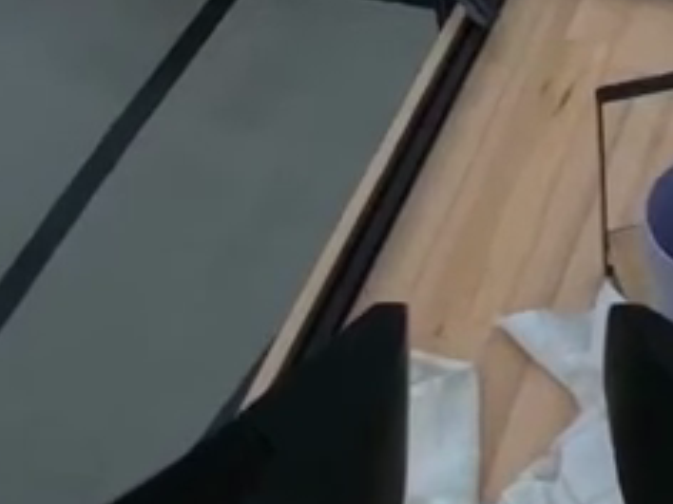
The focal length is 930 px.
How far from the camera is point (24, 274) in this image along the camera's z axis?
190.4cm

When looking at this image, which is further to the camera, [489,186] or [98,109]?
[98,109]

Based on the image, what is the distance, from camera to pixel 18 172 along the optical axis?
2073mm

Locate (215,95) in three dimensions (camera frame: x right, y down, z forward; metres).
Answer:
(-0.261, -0.348, 2.064)

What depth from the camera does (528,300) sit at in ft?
2.039

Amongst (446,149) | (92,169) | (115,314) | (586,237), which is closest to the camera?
(586,237)

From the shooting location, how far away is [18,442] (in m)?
1.689

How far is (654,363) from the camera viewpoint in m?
0.086

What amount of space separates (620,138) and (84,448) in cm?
123.6

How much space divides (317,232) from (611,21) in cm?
108.6

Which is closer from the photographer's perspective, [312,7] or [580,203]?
[580,203]

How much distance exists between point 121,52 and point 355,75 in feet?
1.956

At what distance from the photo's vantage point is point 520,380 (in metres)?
0.591

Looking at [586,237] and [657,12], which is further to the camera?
[657,12]

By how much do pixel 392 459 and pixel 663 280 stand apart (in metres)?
0.374

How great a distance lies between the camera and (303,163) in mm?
1895

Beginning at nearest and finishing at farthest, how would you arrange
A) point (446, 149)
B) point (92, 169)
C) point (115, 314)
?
point (446, 149), point (115, 314), point (92, 169)

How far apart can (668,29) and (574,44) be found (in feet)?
0.254

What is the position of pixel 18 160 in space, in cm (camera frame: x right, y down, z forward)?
(-68.5, -20.3, 209.1)

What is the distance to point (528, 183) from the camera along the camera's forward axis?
673 millimetres

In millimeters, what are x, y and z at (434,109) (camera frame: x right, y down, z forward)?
(80, -115, 731)

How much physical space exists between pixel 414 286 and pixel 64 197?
148.5 centimetres

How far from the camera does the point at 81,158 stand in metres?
2.052
